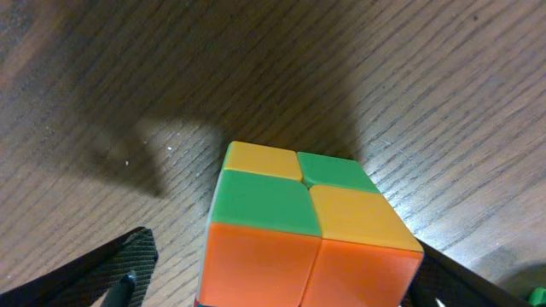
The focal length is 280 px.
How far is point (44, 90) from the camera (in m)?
0.095
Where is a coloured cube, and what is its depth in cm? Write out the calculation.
Position in the image: (316, 246)
Edge pixels: (208, 221), (422, 255)
Span in the image = √((422 − 208)² + (255 − 221)²) = 217 px
Real span ≈ 4.8 cm
Distance = focal length × real span ÷ span in the image = 280 × 4.8 ÷ 217 = 6.2 cm
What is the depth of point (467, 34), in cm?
9.1
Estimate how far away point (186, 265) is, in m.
0.125
